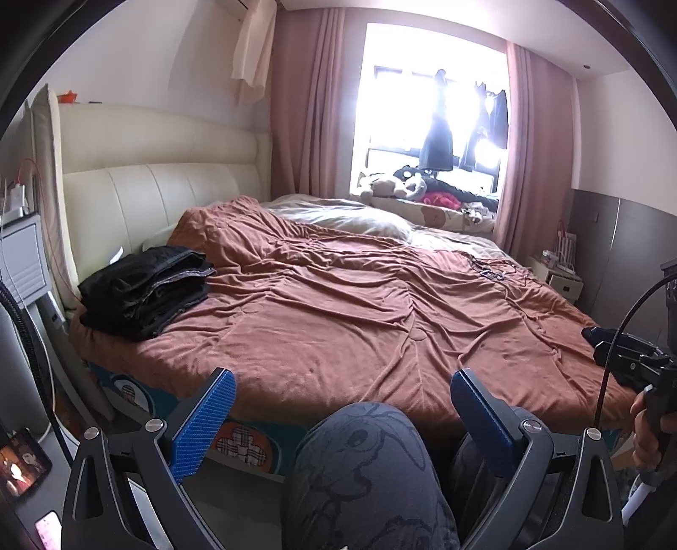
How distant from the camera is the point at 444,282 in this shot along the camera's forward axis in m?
0.84

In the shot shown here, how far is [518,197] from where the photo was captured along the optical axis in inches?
59.10

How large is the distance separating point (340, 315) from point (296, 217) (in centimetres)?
84.3

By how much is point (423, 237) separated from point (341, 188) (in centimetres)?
71.5

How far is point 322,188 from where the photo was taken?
5.642ft

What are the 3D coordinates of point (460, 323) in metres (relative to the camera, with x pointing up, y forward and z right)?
(-0.080, 0.621, 0.312)

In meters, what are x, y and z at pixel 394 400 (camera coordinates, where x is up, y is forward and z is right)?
(-0.164, 0.366, 0.085)

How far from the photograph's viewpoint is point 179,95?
0.80 metres

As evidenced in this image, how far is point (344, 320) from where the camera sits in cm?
58.1

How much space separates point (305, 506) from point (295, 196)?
1.62 meters

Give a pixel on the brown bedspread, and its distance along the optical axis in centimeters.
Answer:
[359, 322], 58.0 centimeters

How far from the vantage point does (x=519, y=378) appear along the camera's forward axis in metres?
0.42

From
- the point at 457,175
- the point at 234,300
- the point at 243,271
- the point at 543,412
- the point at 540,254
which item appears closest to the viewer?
the point at 543,412

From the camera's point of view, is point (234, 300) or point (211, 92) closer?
point (234, 300)

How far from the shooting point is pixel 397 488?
0.18 m

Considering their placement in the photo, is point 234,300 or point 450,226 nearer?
point 234,300

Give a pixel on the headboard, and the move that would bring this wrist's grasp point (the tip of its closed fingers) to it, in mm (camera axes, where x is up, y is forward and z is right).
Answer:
[139, 186], offset (415, 544, -715)

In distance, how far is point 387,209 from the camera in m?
1.82

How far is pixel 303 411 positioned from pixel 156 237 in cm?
78.0
